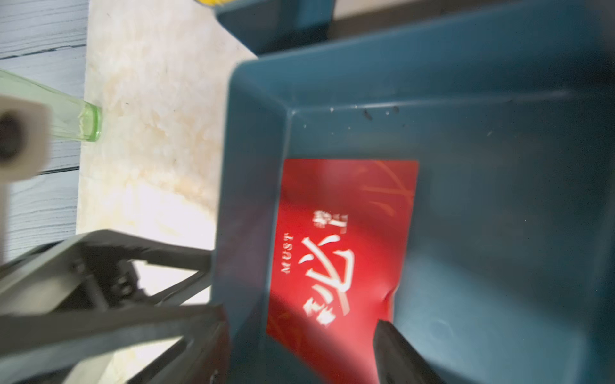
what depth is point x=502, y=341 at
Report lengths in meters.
0.106m

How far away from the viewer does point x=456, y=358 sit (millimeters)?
116mm

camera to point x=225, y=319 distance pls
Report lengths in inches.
3.6in

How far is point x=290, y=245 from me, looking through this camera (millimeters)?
159mm

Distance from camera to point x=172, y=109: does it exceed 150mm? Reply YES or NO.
YES

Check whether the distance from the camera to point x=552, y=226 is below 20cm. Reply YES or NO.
YES

